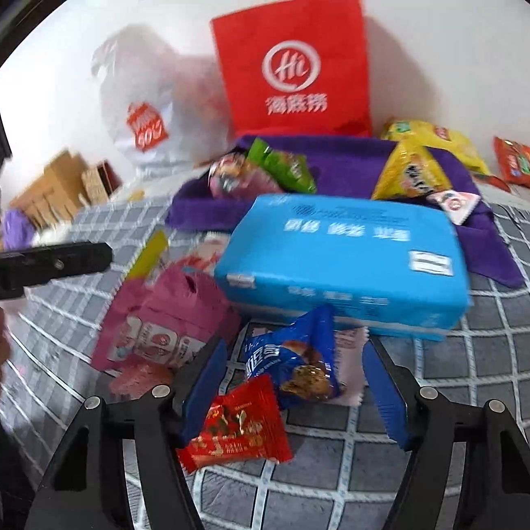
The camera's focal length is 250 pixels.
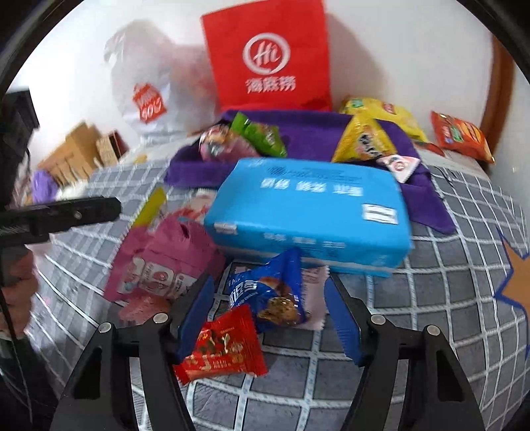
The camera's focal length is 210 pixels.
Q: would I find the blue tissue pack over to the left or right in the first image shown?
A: Right
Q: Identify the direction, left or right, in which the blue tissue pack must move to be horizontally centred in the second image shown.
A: Left
